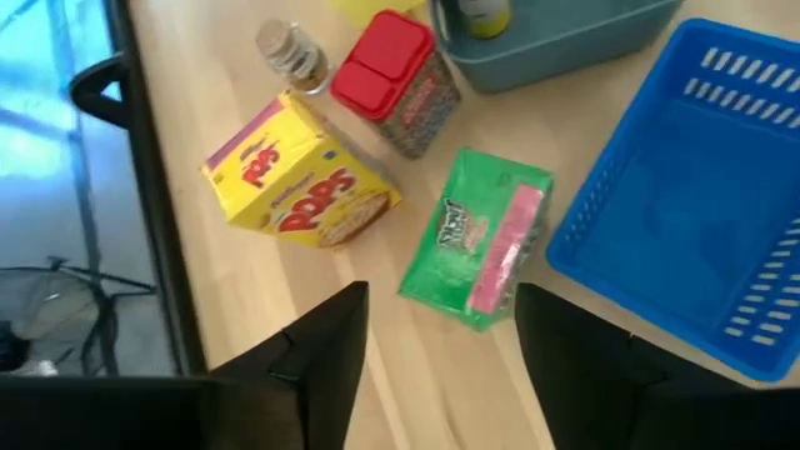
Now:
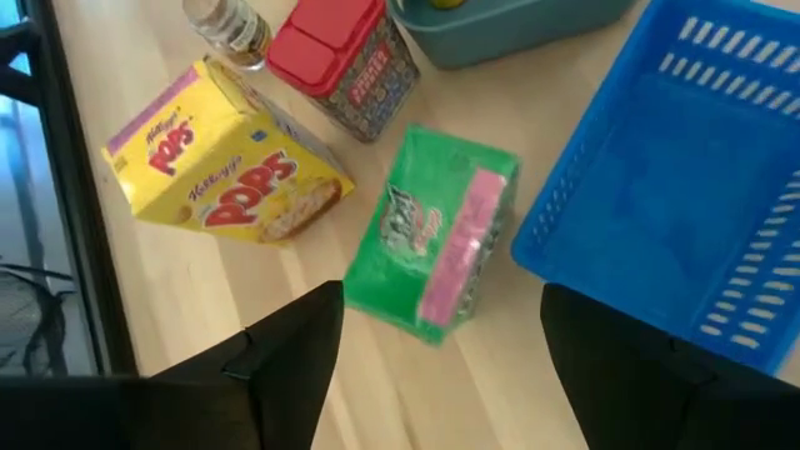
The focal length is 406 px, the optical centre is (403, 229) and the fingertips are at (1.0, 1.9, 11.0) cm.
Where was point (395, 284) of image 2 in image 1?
[449, 279]
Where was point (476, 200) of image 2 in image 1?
[518, 210]
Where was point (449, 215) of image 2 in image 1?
[494, 222]
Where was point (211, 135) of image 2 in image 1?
[293, 155]
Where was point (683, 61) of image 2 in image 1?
[706, 85]
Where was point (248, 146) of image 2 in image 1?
[320, 164]
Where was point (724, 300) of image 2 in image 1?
[746, 304]
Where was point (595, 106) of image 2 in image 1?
[622, 128]
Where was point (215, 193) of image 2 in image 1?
[289, 203]
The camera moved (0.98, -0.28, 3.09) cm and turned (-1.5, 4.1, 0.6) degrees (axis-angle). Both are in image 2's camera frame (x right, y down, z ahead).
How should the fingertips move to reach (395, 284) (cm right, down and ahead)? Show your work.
Same point in image 1: (449, 279)
Lens distortion: small
Without the rotation = (449, 279) rotated by (1.5, -4.1, -0.6) degrees = (420, 268)
Parallax in x = 420 - 395 = 25 px
Pixels from centre = 420 - 403 = 17 px
Depth = (focal length × move right - pixels from centre × move ahead) / parallax = (406 × 0.98 - 17 × 3.09) / 25 = (397.88 - 52.53) / 25 = 345.35 / 25 = 13.8 cm
Right of the camera = (x - centre x) × depth / focal length = (395 - 403) × 13.8 / 406 = -0.3 cm
Down from the camera = (y - centre y) × depth / focal length = (284 - 229) × 13.8 / 406 = 1.9 cm
Offset = (right, down, depth) - fingertips = (-0.3, 1.9, 13.8) - (1.0, 1.9, 11.0) = (-1.3, 0.0, 2.8) cm
Between the fingers? no
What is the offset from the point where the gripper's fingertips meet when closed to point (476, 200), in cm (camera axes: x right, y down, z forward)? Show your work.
Same point in image 1: (518, 210)
Lens distortion: small
Without the rotation = (518, 210) rotated by (1.5, -4.1, -0.6) degrees = (487, 199)
Parallax in x = 487 - 476 = 11 px
Pixels from centre = 487 - 403 = 84 px
Depth = (focal length × move right - pixels from centre × move ahead) / parallax = (406 × 0.98 - 84 × 3.09) / 11 = (397.88 - 259.56) / 11 = 138.32 / 11 = 12.6 cm
Right of the camera = (x - centre x) × depth / focal length = (476 - 403) × 12.6 / 406 = 2.3 cm
Down from the camera = (y - centre y) × depth / focal length = (200 - 229) × 12.6 / 406 = -0.9 cm
Offset = (right, down, depth) - fingertips = (2.3, -0.9, 12.6) - (1.0, 1.9, 11.0) = (1.3, -2.8, 1.6) cm
Between the fingers? no
